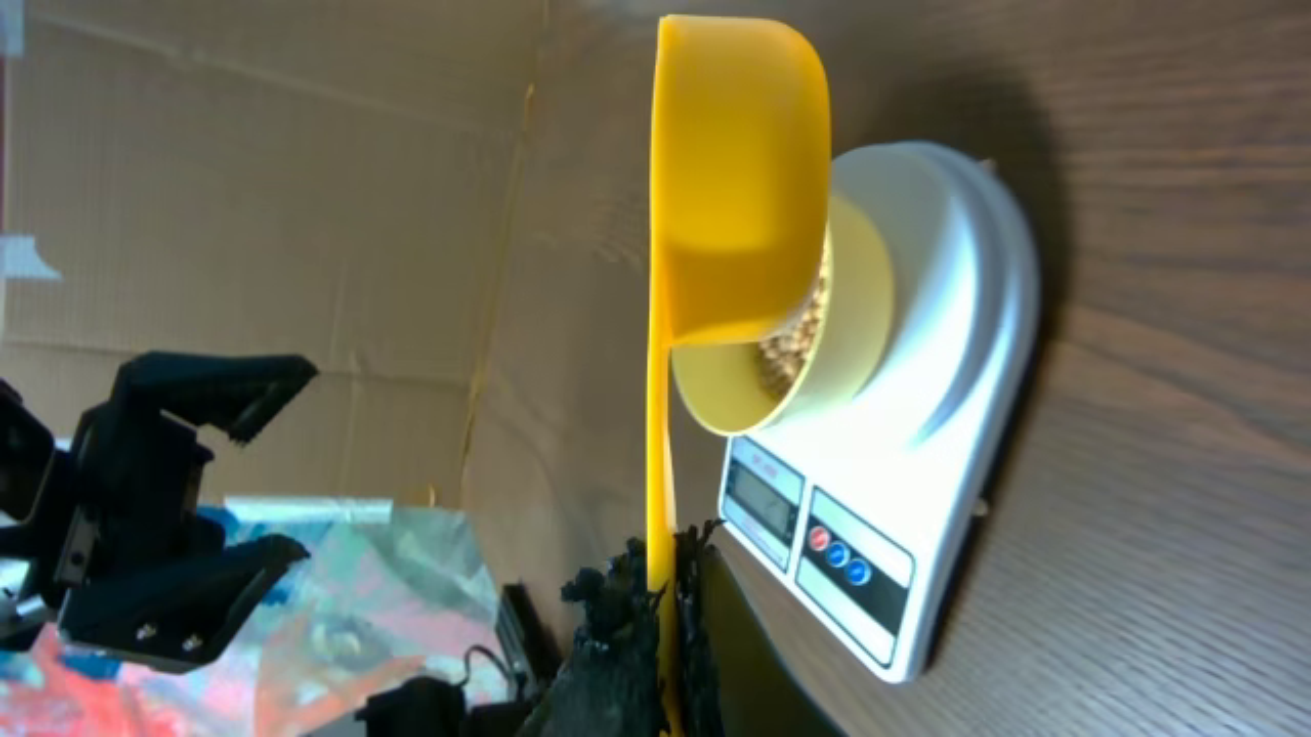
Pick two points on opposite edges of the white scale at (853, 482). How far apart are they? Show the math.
Actual size ≈ 21.6 cm
Edges: (808, 608), (961, 157)
Size in the image = √((961 - 808)² + (608 - 157)²) = 476 px
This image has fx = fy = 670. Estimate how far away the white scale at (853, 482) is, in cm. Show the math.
Distance from the camera = focal length · actual size / size in the image = 670 · 21.6 / 476 = 30.4 cm
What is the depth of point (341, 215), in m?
0.921
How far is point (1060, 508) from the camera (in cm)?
23.8
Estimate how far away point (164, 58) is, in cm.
80.1
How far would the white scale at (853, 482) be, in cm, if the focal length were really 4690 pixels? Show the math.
Distance from the camera = focal length · actual size / size in the image = 4690 · 21.6 / 476 = 212.8 cm
